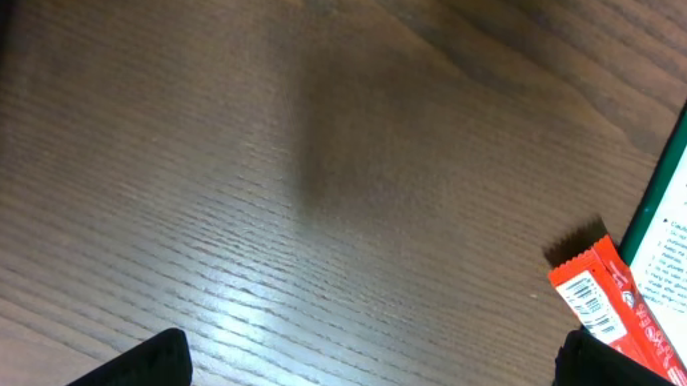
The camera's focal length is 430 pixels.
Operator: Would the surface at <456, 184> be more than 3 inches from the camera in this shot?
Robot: Yes
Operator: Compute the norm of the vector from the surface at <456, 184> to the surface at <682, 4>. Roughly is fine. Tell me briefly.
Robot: Around 5 inches, point to point.
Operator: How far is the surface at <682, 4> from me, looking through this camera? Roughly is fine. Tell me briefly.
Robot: Looks like 7 inches.
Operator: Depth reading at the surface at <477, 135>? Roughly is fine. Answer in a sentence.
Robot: The surface at <477, 135> sits about 8 inches away.
